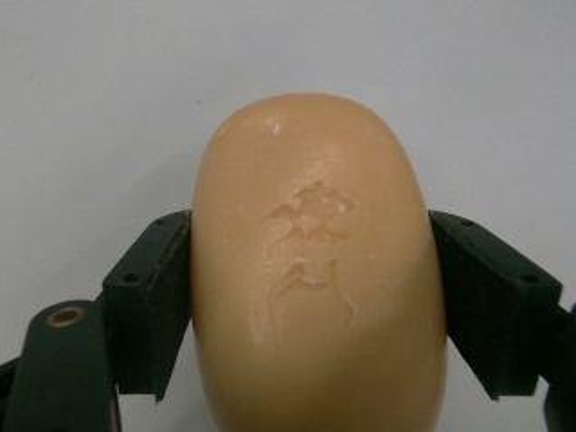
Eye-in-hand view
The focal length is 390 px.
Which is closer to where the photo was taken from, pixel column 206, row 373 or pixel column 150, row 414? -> pixel column 206, row 373
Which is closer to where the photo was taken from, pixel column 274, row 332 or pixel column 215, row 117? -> pixel column 274, row 332
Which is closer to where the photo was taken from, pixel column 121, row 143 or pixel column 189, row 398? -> pixel column 189, row 398
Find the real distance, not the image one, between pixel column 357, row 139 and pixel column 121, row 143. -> 11.1cm
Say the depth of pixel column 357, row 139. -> 8.7cm
